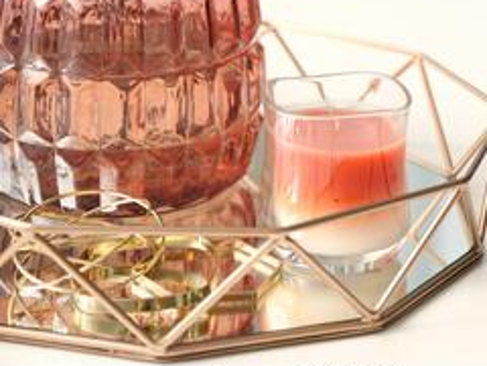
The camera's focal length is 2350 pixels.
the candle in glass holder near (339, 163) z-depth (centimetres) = 111.3
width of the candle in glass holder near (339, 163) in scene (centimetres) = 6.5
